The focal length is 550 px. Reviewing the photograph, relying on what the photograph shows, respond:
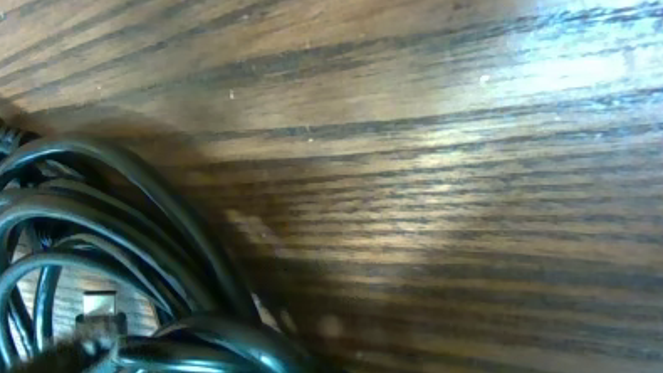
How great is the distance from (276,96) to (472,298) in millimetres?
42

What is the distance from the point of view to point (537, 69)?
0.208 feet

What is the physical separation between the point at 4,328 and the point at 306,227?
100mm

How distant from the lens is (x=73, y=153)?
11.1 cm

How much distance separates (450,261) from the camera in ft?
0.258

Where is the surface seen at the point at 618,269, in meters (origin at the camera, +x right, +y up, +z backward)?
(0.034, -0.010, -0.067)

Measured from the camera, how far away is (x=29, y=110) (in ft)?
0.418

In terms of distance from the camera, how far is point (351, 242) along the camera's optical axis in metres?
0.087

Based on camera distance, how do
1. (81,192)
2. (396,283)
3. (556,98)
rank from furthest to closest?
(81,192) > (396,283) > (556,98)

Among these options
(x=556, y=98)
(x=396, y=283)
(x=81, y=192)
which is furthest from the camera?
(x=81, y=192)

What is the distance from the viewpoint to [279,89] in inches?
3.31

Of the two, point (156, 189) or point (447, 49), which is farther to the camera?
point (156, 189)

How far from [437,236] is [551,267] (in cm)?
1.5

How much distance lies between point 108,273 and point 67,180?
23 millimetres

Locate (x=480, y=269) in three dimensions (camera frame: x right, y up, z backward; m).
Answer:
(0.020, -0.012, -0.076)

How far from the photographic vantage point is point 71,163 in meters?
0.116

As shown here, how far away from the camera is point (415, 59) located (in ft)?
0.232

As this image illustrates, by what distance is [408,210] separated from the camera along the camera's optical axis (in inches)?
3.13

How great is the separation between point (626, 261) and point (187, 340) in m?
0.067

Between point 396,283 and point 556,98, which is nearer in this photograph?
point 556,98

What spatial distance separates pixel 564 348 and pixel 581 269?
0.50 inches

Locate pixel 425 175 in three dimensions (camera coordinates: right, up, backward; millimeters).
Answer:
(13, 1, -76)

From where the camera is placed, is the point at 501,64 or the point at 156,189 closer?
the point at 501,64
